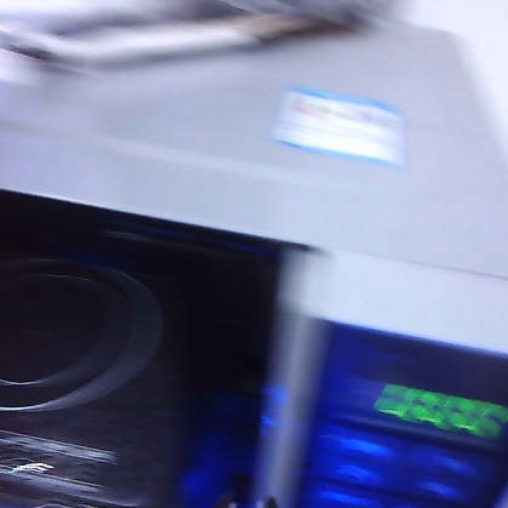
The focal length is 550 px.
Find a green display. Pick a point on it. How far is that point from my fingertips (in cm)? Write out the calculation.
Where the fingertips would meet: at (246, 503), depth ~ 9.6 cm
Green display: at (451, 412), depth ~ 15.5 cm
Ahead = object depth - fingertip depth = 15.5 - 9.6 = 5.9 cm
Right of the fingertips ~ 5.2 cm
Down from the fingertips ~ -0.2 cm
Distance = sqrt(ahead**2 + right**2 + down**2) = sqrt(5.9**2 + 5.2**2 + (-0.2)**2) = 7.9 cm
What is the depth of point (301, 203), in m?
0.184
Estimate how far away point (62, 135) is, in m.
0.196
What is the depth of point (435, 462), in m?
0.170
